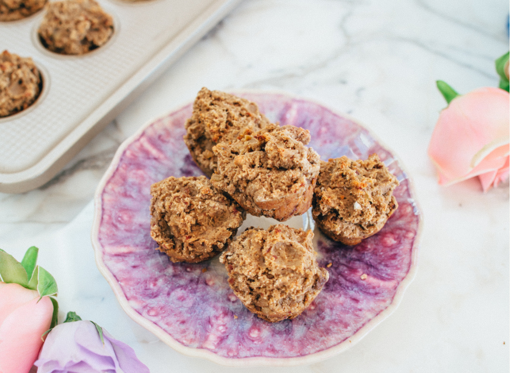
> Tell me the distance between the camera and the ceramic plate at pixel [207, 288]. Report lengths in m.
0.337 meters
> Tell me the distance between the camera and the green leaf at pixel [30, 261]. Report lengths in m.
0.331 meters
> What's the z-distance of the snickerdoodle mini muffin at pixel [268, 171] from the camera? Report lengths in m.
0.309 meters
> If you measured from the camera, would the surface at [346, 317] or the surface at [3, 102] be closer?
the surface at [346, 317]
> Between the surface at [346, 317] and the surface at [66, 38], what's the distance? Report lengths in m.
0.332 meters
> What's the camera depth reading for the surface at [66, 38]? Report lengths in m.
0.455 meters
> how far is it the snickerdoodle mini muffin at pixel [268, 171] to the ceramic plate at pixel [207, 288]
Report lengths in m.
0.089 meters
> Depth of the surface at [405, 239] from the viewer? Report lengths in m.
0.344 meters
